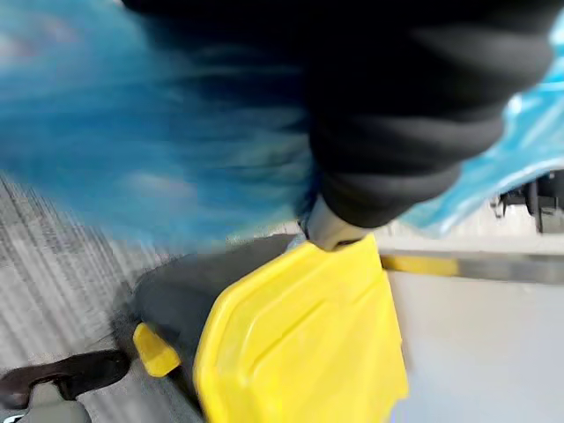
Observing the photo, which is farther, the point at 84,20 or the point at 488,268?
the point at 488,268

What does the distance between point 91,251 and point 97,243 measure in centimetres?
1.7

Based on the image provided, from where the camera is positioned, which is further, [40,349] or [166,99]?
[40,349]

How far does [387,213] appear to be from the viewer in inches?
2.68

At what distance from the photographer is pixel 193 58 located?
0.222 feet

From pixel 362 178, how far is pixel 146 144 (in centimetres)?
6.8

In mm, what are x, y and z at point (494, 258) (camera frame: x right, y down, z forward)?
(270, 54, 351)

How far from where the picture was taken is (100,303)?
50.3cm

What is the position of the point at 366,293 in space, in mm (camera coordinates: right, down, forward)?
(101, 100, 354)

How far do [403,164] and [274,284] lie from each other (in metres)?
0.219

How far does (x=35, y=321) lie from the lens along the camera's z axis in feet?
1.460

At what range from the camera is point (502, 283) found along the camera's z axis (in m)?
0.354

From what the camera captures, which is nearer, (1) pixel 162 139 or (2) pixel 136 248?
(1) pixel 162 139

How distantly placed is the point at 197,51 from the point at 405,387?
0.533 m

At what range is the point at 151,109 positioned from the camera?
0.257 ft

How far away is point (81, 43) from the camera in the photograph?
6.8 centimetres

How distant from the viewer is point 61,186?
0.290 ft
